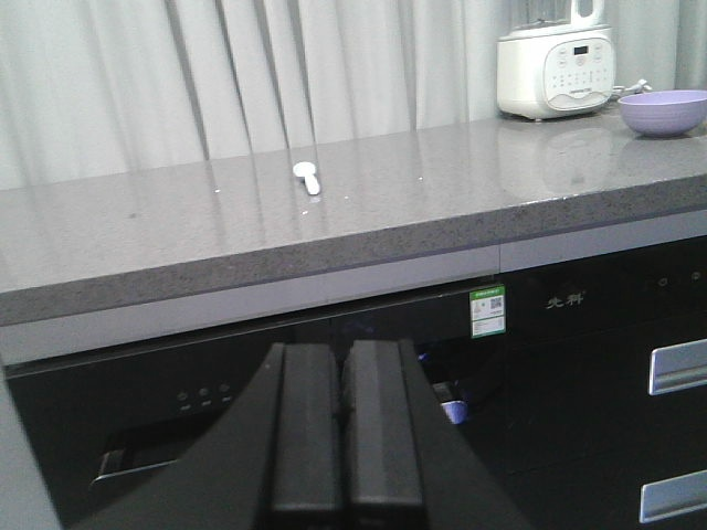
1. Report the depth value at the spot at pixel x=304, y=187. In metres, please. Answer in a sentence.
The camera sees the spot at pixel x=304, y=187 at a depth of 0.873 m.
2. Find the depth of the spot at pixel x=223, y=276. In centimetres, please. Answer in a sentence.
From the viewpoint of this photo, the spot at pixel x=223, y=276 is 63.2 cm away.
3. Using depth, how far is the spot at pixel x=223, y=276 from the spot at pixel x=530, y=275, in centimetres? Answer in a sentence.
Between the spot at pixel x=223, y=276 and the spot at pixel x=530, y=275, the distance is 38.4 cm.
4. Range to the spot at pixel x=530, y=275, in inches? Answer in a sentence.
From where the picture was taken, the spot at pixel x=530, y=275 is about 27.5 in away.
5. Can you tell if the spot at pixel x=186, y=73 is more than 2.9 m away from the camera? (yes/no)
No
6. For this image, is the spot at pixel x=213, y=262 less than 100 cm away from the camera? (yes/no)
Yes
